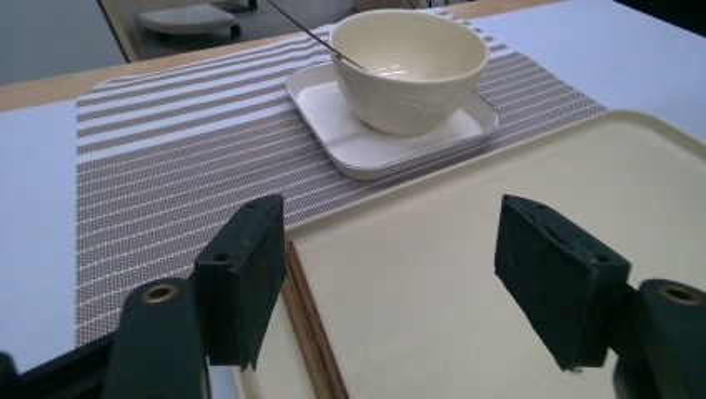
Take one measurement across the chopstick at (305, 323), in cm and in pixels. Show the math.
True size ≈ 1.4 cm
Opposite edges: (293, 328), (320, 319)
Size in the image = √((320 - 293)² + (328 - 319)²) = 28 px
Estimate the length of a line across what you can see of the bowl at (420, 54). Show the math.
True size ≈ 9.9 cm
Opposite edges: (337, 73), (480, 73)
Size in the image = 480 - 337 = 143 px
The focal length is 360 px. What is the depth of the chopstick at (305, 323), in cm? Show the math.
Distance from the camera = focal length × true size / size in the image = 360 × 1.4 / 28 = 18.0 cm
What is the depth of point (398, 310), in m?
0.197
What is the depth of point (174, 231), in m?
0.231
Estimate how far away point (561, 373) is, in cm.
17.8
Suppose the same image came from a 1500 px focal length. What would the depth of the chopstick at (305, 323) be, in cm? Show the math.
Distance from the camera = focal length × true size / size in the image = 1500 × 1.4 / 28 = 75.0 cm
